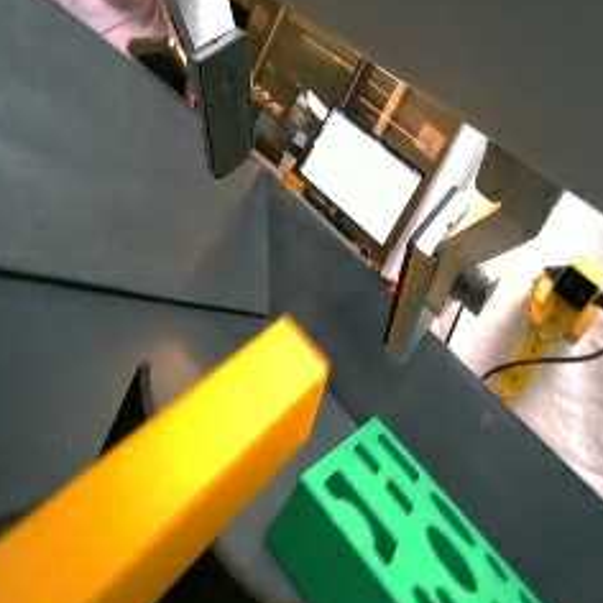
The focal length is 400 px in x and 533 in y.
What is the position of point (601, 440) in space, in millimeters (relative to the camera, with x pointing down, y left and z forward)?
(152, -436, 584)

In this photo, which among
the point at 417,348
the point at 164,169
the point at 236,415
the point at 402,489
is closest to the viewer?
the point at 236,415

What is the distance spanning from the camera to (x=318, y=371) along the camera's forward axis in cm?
18.1

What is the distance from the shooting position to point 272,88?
5.154m

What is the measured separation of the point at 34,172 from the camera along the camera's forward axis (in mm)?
331

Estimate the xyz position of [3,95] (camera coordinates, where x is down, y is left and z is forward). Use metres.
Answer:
(-0.126, 0.243, 0.318)

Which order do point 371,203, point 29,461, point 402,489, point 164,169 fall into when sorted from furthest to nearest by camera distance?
1. point 371,203
2. point 164,169
3. point 402,489
4. point 29,461

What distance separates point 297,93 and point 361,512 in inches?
201.59

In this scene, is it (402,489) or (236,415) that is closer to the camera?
(236,415)

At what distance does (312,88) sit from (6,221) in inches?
197.48

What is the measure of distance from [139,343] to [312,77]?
504.0cm

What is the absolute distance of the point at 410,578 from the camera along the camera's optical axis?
283mm

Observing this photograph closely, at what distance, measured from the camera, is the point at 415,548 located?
321 mm

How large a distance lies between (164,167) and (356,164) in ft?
4.287

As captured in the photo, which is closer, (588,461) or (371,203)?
(588,461)

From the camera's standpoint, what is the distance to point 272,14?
5210 mm

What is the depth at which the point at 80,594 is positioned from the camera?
0.376ft

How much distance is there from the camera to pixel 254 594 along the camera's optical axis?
16.7 centimetres

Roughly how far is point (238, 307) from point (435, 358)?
287 mm

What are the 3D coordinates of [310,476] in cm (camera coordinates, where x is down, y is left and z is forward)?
(9.7, -0.7, 29.1)

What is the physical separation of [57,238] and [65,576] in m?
0.285

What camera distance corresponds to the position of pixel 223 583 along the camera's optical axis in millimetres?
172

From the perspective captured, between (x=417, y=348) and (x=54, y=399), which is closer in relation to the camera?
(x=54, y=399)
